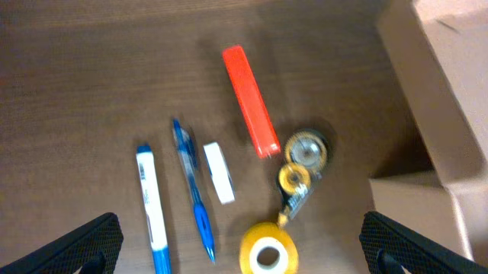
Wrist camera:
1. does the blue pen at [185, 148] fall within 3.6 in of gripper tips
no
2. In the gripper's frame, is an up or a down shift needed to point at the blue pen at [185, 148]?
down
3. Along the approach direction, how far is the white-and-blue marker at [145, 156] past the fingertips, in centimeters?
13.9
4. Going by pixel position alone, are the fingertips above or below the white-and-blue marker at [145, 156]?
below
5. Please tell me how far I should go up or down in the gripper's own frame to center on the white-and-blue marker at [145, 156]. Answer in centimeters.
down: 5.1
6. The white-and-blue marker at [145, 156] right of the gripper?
no
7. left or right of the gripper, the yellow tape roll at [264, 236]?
right
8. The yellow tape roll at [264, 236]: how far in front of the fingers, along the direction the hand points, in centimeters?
9.6
